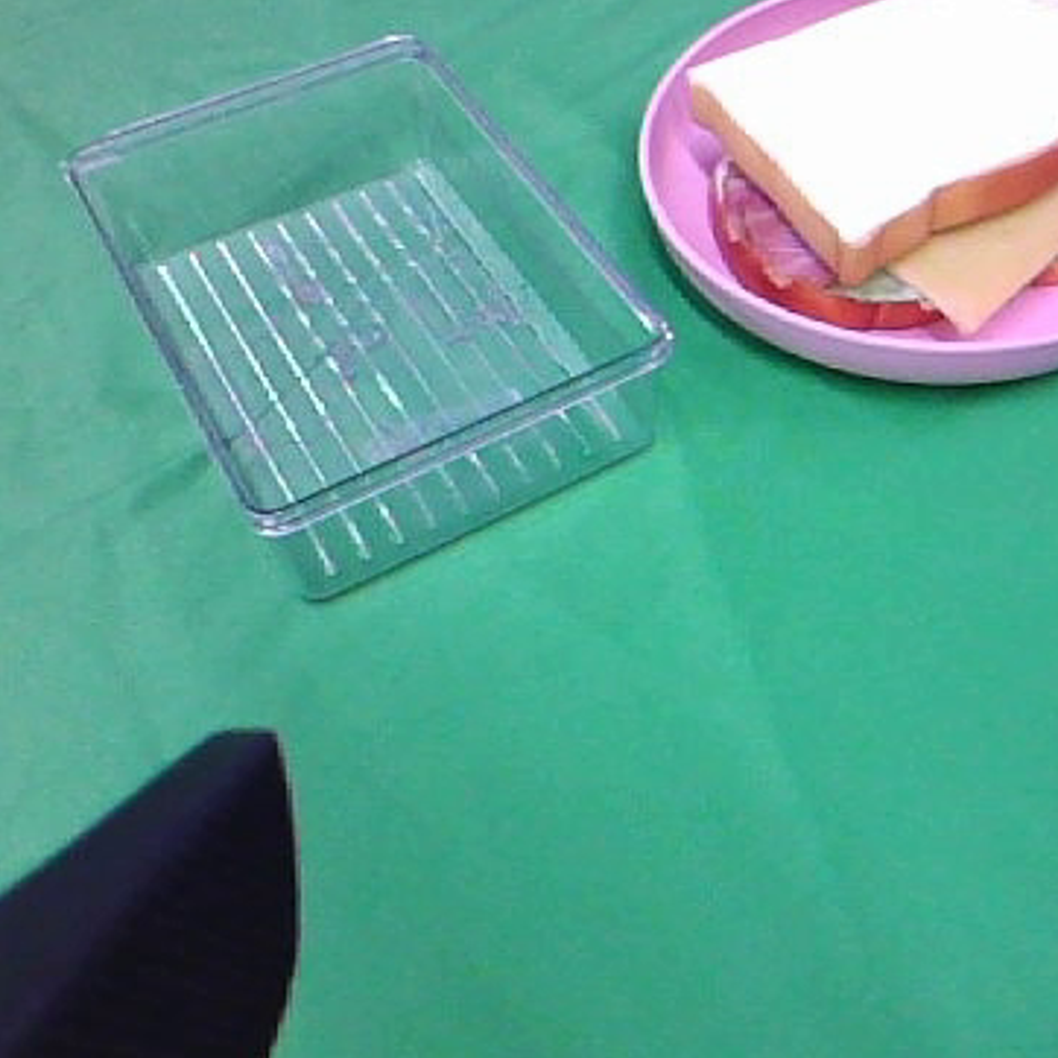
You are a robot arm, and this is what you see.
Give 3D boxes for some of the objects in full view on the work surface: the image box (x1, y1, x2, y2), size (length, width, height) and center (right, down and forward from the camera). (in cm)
clear plastic container: [67, 35, 672, 599]; [19.2, 13.2, 4.8]; [-5.2, -7.8, 48.8] cm

